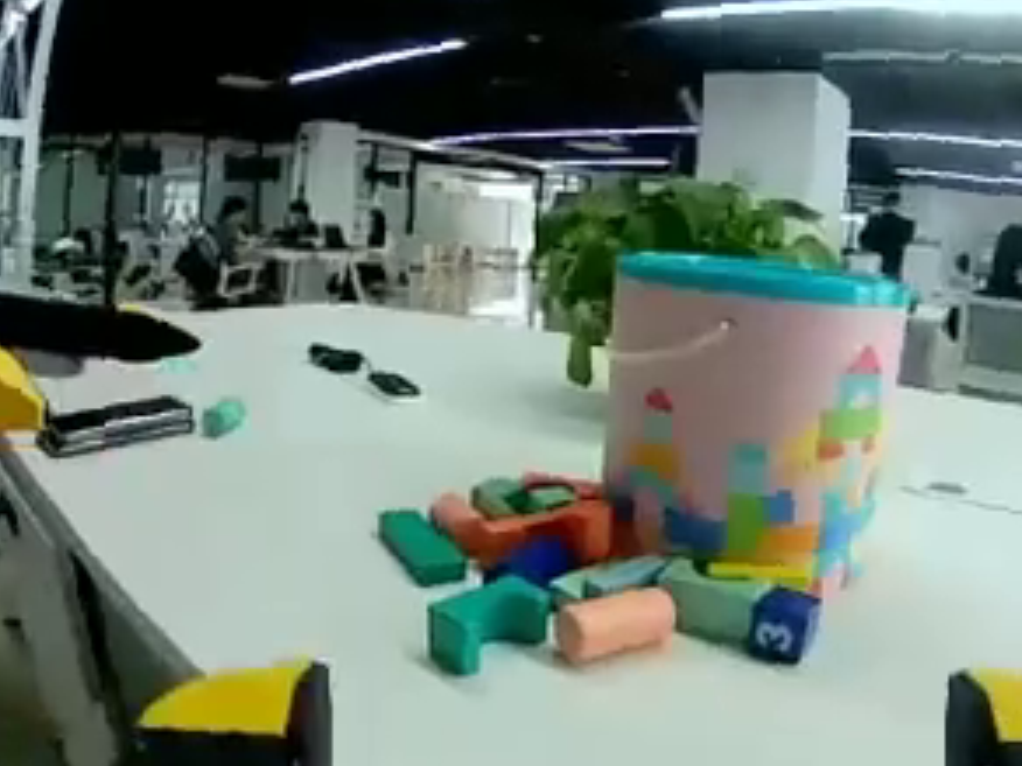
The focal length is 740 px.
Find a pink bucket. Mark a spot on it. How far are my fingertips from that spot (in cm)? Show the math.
Where the fingertips would meet: at (669, 647), depth ≈ 12.8 cm
Pink bucket: at (750, 369), depth ≈ 40.7 cm
Forward = object depth − fingertip depth = 40.7 − 12.8 = 27.9 cm
Right of the fingertips ≈ 6.8 cm
Down from the fingertips ≈ -4.4 cm
Distance = √(forward² + right² + down²) = √(27.9² + 6.8² + (-4.4)²) = 29.1 cm
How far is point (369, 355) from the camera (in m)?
1.157
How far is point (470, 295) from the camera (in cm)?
549.4
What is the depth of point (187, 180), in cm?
532.4
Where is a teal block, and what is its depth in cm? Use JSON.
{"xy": [425, 550], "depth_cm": 43.7}
